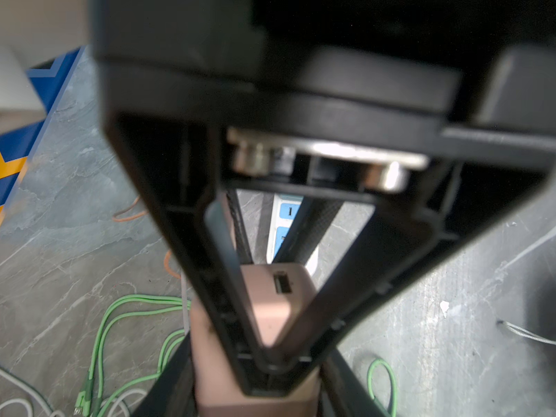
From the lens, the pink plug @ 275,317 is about 71mm away.
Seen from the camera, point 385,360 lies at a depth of 233mm.
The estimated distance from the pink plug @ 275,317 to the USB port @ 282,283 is 10mm.
